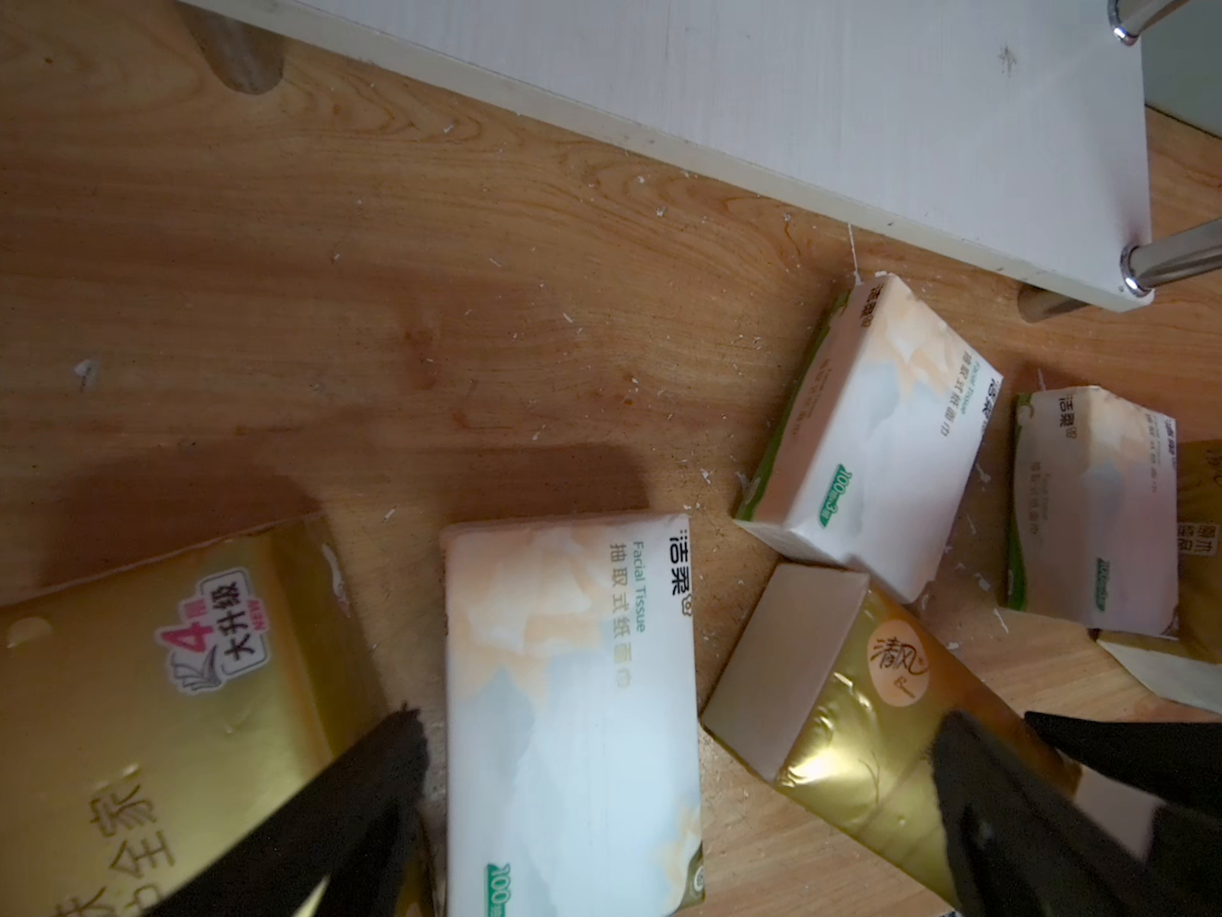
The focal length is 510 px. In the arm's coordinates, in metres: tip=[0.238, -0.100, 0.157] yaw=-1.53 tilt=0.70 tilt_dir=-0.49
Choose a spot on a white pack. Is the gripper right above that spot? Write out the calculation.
White pack: pixel (566, 700)
Going straight down, the gripper lands at: (570, 633)
Gap right in the image ≈ -0.001 m
Gap up in the image ≈ -0.021 m
Image right, in the arm's axes = (cos(yaw), sin(yaw)) = (cos(-1.53), sin(-1.53)) = (0.041, -0.999)
Image up, in the arm's axes = (-sin(yaw), cos(yaw)) = (0.999, 0.041)
Move = gap right × image right + gap up × image up = -0.001 × (0.041, -0.999) + (-0.021) × (0.999, 0.041) = (-0.021, 0.000) m
Goal = tip + move = (0.238, -0.100) + (-0.021, 0.000) = (0.217, -0.100) m
Length of the move = √((-0.021)² + 0.000²) = 0.021 m
Lined up (within 0.02 m)? 0.021 ≥ 0.02, so no
